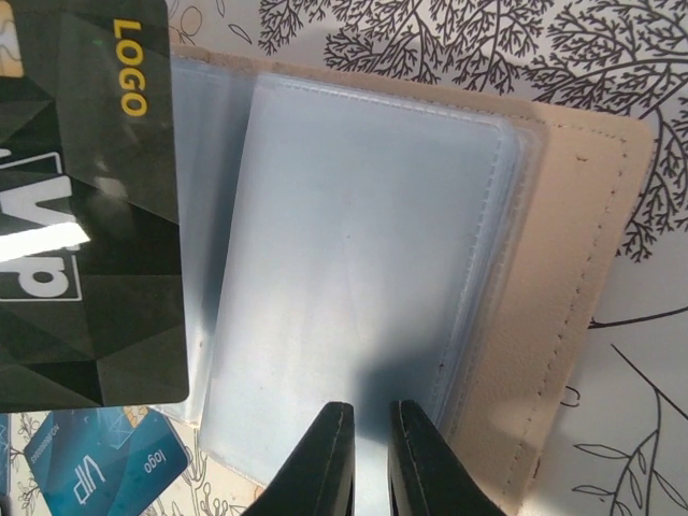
1. If a robot wrongly reported which side of the thin leaf at x=669, y=488 the blue card at x=105, y=454 is on, what did it report, left or right?
Right.
2. Looking at a see-through print of this image from the printed side, is the thin leaf at x=669, y=488 to the left or right of the blue card at x=105, y=454?
Right.
3. To bring the camera into contact with one of the black card at x=48, y=289 or the blue card at x=105, y=454, which needs less travel?
The black card.
